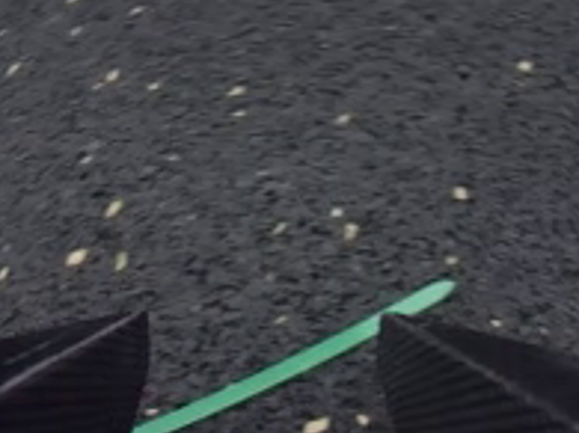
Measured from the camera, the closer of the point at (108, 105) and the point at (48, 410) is the point at (48, 410).
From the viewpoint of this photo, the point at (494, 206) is 19.3 cm away.
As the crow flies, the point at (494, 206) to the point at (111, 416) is 13.0 cm.
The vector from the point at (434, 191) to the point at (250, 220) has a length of 5.6 cm.
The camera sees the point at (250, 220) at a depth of 20.3 cm.
